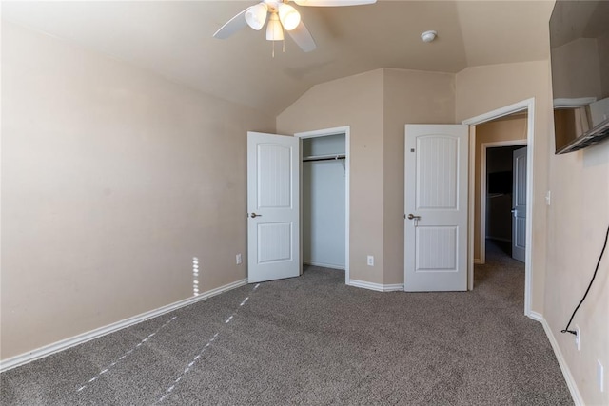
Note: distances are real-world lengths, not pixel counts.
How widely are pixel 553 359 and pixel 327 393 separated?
1.57 m

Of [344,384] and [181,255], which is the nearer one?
[344,384]

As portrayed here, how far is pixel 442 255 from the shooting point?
3.29 metres

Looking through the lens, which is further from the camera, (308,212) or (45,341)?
(308,212)

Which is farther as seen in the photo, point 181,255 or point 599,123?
point 181,255

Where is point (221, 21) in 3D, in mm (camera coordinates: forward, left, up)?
(2318, 670, 1462)

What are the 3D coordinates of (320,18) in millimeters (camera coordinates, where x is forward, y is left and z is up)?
(2367, -129, 1516)

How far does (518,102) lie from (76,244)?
3.98m

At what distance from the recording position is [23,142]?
1947 millimetres

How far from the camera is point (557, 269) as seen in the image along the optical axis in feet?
6.89

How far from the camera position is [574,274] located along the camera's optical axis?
173cm

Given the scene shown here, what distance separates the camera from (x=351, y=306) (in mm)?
2912

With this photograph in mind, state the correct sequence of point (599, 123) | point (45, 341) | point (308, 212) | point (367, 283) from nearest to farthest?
point (599, 123), point (45, 341), point (367, 283), point (308, 212)

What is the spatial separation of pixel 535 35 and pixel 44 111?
3724 millimetres

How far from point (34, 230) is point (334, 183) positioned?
3.43 meters

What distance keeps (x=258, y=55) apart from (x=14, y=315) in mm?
2828

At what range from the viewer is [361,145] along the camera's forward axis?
3.48 meters

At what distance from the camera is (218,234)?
3.35 metres

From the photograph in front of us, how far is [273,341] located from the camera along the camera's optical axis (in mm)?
2221

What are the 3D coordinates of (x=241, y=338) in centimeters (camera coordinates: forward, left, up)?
(229, 50, -107)

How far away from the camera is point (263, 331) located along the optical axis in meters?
2.39

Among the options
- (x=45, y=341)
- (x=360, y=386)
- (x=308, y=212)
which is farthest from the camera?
(x=308, y=212)

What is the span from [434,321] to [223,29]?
2836 millimetres
